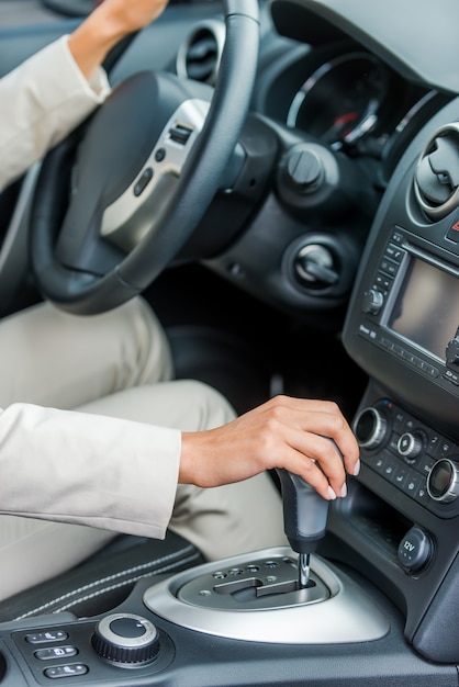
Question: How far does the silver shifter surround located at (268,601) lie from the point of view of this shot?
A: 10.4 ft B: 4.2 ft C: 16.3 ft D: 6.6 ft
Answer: B

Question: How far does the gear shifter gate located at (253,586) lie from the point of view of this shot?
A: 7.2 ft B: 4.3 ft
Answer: B

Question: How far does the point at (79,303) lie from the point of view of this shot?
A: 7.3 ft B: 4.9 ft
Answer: B

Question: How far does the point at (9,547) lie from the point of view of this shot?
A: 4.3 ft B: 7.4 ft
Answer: A

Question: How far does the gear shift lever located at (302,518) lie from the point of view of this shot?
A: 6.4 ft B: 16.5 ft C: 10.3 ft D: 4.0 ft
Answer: D

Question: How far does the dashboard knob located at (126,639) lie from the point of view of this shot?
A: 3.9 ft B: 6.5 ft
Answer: A

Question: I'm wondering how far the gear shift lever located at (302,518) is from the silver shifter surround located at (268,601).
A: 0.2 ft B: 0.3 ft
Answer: B

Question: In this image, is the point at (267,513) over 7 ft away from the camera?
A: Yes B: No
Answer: B

